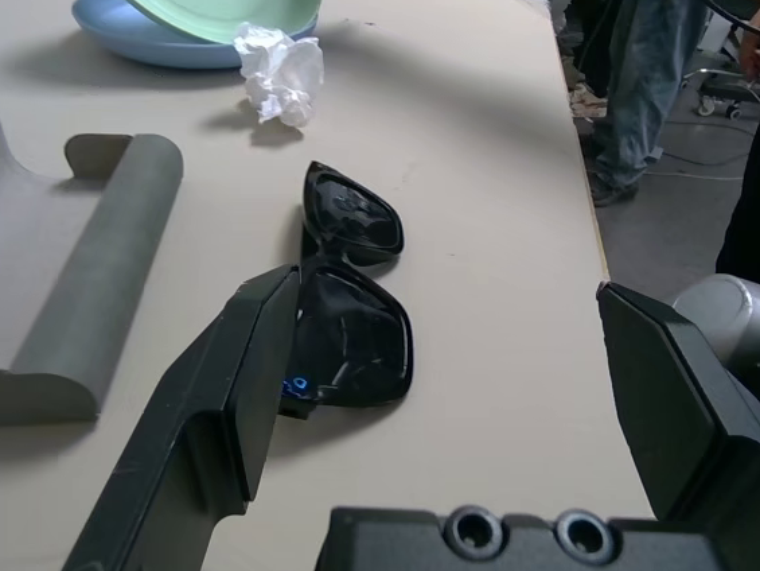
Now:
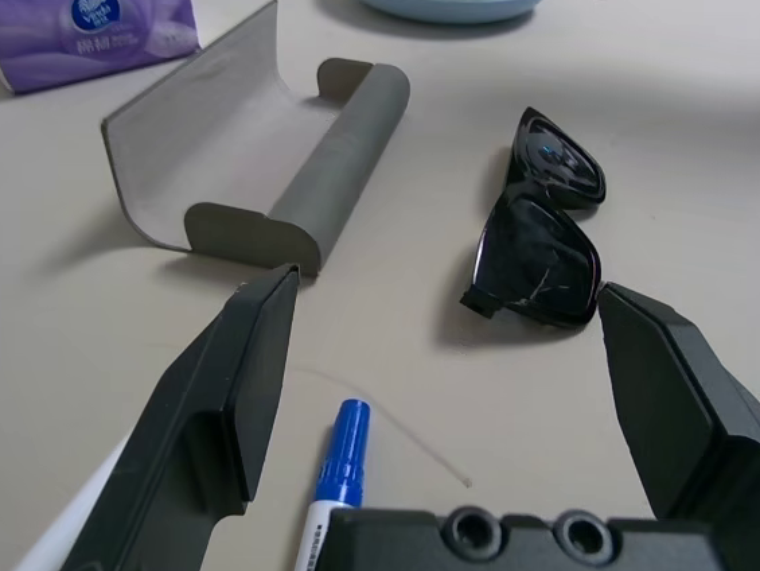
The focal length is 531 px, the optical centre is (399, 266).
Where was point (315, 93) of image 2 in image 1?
[68, 175]
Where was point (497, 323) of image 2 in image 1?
[315, 419]
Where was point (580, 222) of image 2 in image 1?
[383, 279]
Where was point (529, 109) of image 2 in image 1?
[313, 164]
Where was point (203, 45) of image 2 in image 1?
out of view
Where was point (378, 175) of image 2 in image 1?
[159, 267]
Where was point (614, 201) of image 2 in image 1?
[413, 244]
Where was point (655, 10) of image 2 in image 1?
[421, 32]
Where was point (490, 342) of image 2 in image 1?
[313, 442]
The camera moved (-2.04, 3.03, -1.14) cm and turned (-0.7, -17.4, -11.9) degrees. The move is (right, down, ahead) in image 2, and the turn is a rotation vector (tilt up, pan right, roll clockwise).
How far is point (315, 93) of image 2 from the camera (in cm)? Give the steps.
Match in image 1: (68, 175)
Lens distortion: small
Without the rotation = (68, 175) rotated by (0.7, 17.4, 11.9) degrees = (282, 136)
Shift in y = 136 − 93 = 43 px
Pixels from centre = 136 − 266 = -130 px
Depth = (focal length × move down − pixels from centre × move ahead) / shift = (531 × 3.03 − (-130) × (-1.14)) / 43 = (1608.93 − 148.2) / 43 = 1460.73 / 43 = 34.0 cm
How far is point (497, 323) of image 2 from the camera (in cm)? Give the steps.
Match in image 1: (315, 419)
Lens distortion: small
Without the rotation = (315, 419) rotated by (0.7, 17.4, 11.9) degrees = (447, 407)
Shift in y = 407 − 323 = 84 px
Pixels from centre = 407 − 266 = 141 px
Depth = (focal length × move down − pixels from centre × move ahead) / shift = (531 × 3.03 − 141 × (-1.14)) / 84 = (1608.93 − (-160.74)) / 84 = 1769.67 / 84 = 21.1 cm
